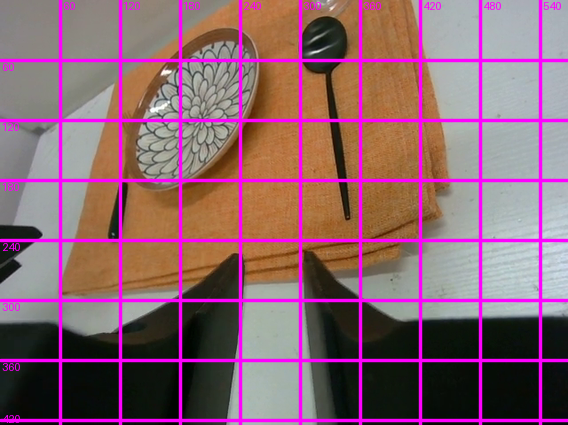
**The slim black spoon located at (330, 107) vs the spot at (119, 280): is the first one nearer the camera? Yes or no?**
yes

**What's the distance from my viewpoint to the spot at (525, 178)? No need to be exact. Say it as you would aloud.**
nine inches

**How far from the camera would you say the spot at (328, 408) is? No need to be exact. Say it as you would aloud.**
three inches

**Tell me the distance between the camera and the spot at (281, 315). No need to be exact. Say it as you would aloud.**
eleven inches

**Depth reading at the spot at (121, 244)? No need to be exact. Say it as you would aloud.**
sixteen inches

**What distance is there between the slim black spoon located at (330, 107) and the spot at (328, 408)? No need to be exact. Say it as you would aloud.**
eleven inches

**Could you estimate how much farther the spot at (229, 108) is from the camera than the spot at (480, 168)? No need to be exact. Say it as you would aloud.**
six inches

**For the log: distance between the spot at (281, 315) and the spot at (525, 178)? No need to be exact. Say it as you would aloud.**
eight inches

